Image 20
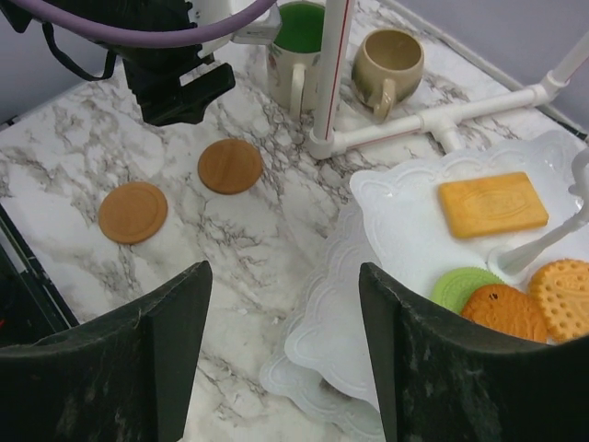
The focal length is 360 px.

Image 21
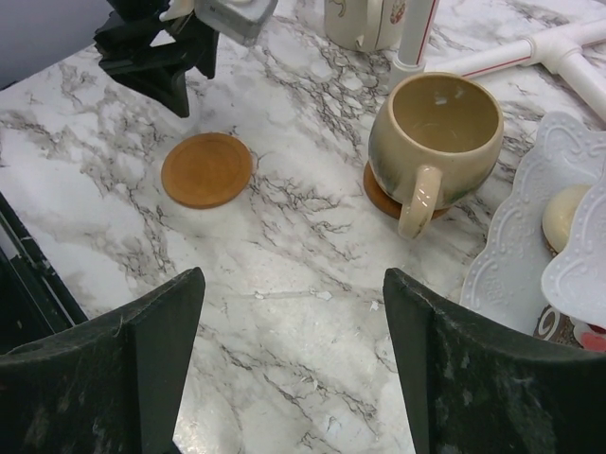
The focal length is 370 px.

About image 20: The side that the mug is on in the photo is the right.
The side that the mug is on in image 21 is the right.
